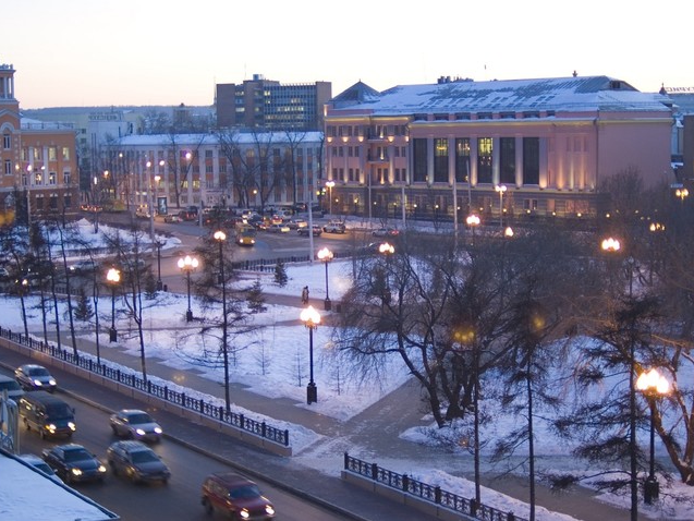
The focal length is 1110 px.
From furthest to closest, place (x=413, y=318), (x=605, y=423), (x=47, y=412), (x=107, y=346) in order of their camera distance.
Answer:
(x=107, y=346)
(x=413, y=318)
(x=47, y=412)
(x=605, y=423)

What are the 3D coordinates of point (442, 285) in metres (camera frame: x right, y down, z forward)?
(3.18, 0.81, 36.84)

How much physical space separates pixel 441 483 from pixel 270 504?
4908mm

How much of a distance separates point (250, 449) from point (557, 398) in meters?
8.88

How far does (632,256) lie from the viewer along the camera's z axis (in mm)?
45450

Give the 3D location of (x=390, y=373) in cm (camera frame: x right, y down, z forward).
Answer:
(157, 407, 4008)

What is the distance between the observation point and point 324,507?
2621 centimetres

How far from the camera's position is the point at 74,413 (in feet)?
112

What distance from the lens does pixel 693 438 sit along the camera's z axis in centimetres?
2864

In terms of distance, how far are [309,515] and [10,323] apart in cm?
3115

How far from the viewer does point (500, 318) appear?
109ft

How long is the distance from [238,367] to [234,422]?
880 centimetres

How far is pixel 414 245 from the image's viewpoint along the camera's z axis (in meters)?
42.4

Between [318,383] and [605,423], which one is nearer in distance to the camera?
[605,423]

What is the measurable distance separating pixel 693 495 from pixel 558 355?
1001cm

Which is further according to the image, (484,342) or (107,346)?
(107,346)

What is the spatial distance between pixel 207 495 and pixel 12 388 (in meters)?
12.9

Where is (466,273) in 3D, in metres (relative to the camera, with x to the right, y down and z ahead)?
(4.02, 0.42, 37.30)

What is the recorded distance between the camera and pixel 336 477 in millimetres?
28548

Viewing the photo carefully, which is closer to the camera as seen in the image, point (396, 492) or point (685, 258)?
point (396, 492)

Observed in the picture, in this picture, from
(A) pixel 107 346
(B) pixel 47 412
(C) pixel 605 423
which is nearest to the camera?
(C) pixel 605 423

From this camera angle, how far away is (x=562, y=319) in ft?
111

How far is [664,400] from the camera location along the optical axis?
31789mm
